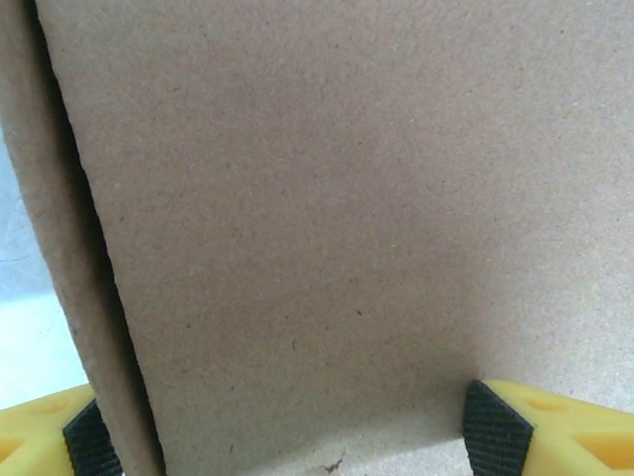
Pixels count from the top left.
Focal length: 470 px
In this photo, does point 366,12 lie less than 100 mm from the point the shot was taken from?
A: Yes
B: No
A
Let me know the depth of point 419,138.
A: 76 mm
B: 117 mm
C: 50 mm
D: 179 mm
A
distance camera point 258,403
A: 24 mm
B: 147 mm
C: 81 mm
D: 44 mm
C
Between point 419,138 and point 258,403, how far is it?
A: 52 mm
B: 247 mm
C: 113 mm
D: 541 mm
A
What is the depth value of point 347,152?
A: 265 mm
B: 73 mm
C: 139 mm
D: 503 mm
B
